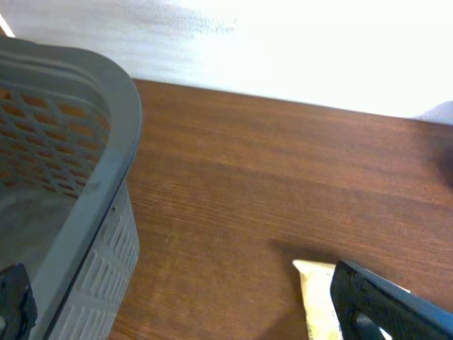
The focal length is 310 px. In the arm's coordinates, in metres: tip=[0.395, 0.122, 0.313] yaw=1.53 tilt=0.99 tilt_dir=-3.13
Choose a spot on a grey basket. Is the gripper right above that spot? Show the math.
Grey basket: pixel (19, 201)
Spot straight below the gripper: (201, 331)
Error right in the picture ≈ -0.256 m
Error up in the picture ≈ 0.160 m
Picture right, in the arm's axes = (cos(yaw), sin(yaw)) = (cos(1.53), sin(1.53)) = (0.041, 0.999)
Picture up, in the arm's axes = (-sin(yaw), cos(yaw)) = (-0.999, 0.041)
Move = error right × picture right + error up × picture up = -0.256 × (0.041, 0.999) + 0.160 × (-0.999, 0.041) = (-0.170, -0.249) m
Target = tip + move = (0.395, 0.122) + (-0.170, -0.249) = (0.225, -0.127) m
Distance to move = √((-0.170)² + (-0.249)²) = 0.301 m
Lined up (within 0.02 m)? 0.301 ≥ 0.02, so no
